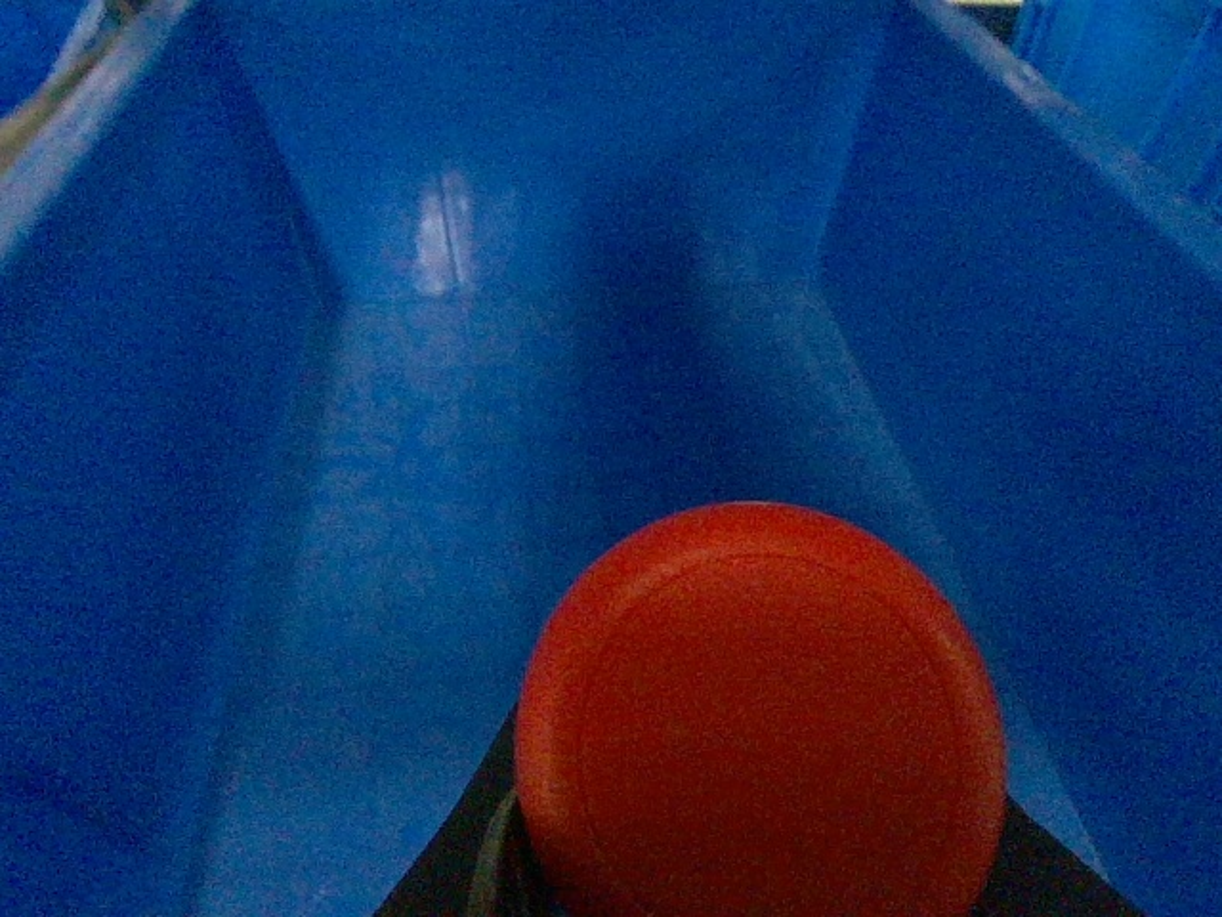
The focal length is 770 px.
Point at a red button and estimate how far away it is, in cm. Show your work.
Position in the image: (762, 717)
Opposite edges: (518, 709), (997, 709)
Apparent size = 997 − 518 = 479 px
True size ≈ 4.1 cm
Depth = focal length × true size ÷ apparent size = 770 × 4.1 ÷ 479 = 6.6 cm
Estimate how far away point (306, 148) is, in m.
0.400
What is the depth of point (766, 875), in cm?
6.0
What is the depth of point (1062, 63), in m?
0.727
